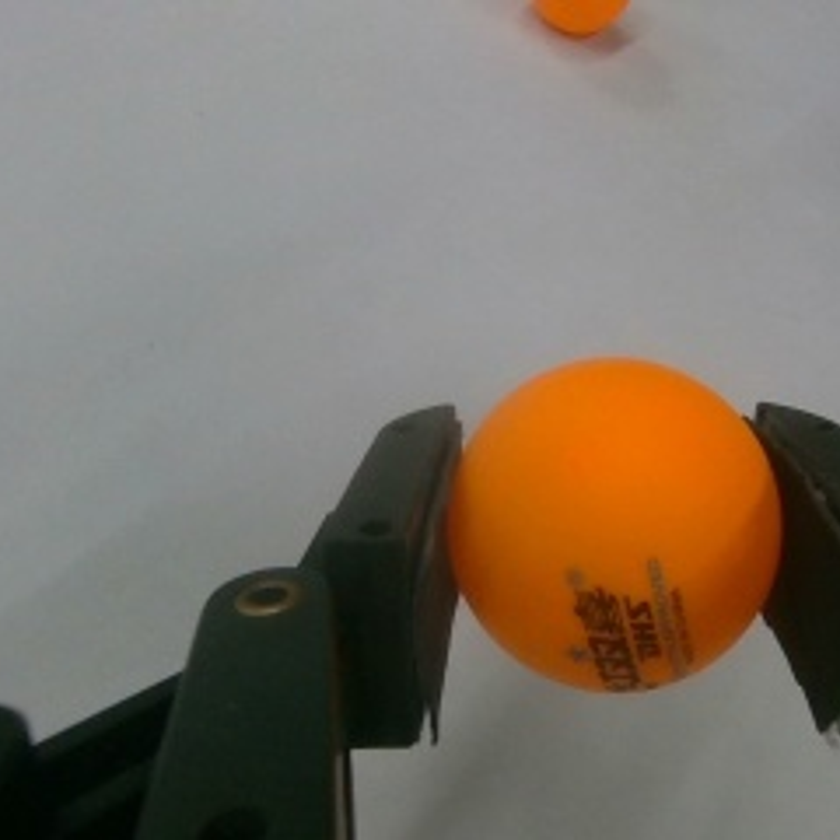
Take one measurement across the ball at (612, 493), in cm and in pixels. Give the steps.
Actual size ≈ 3.6 cm
Endpoints: (612, 358), (612, 691)
Apparent size = 691 − 358 = 333 px
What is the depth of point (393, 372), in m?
0.188
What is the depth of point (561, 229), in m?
0.229
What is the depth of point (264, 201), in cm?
21.0
